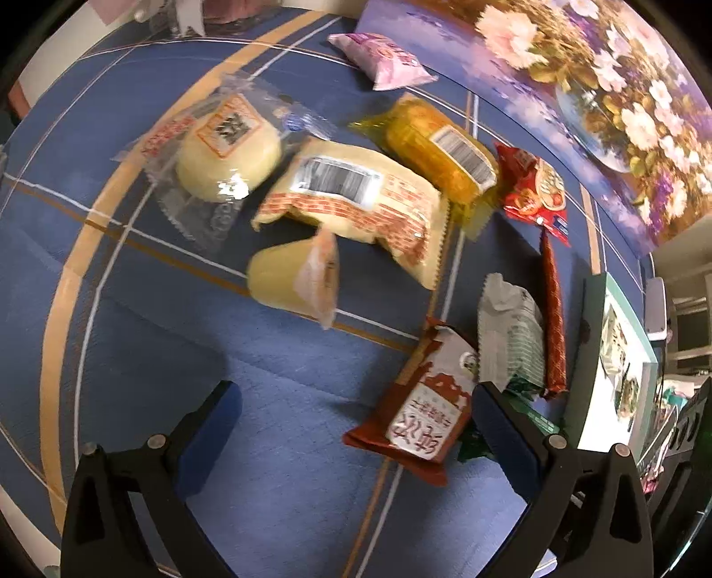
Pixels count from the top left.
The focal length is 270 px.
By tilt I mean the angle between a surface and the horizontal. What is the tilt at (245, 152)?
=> about 37 degrees
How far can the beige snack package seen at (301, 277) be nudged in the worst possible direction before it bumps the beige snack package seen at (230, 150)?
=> about 3.0 cm
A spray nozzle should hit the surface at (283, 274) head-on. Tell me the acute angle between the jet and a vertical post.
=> about 45 degrees
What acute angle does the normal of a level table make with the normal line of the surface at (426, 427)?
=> about 1 degree
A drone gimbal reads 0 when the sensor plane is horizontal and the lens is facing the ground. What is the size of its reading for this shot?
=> about 20 degrees
